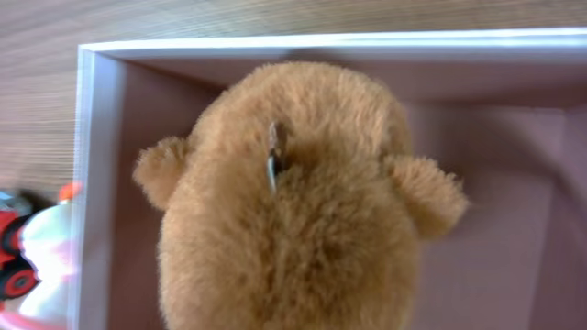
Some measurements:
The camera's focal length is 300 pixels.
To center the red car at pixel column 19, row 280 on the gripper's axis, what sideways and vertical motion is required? left 23.1 cm, then down 12.4 cm
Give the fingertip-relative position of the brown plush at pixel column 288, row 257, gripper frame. left 0.0 cm, then up 2.3 cm, then back 1.8 cm
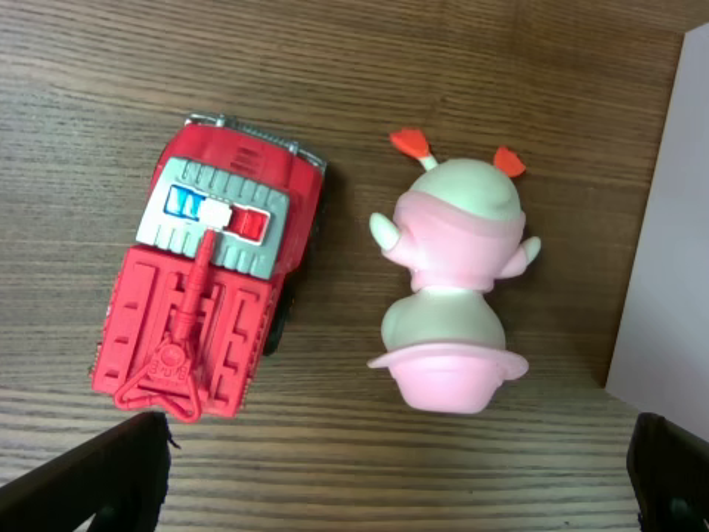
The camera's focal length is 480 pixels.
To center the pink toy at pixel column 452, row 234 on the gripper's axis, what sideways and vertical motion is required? right 2.0 cm, then up 0.2 cm
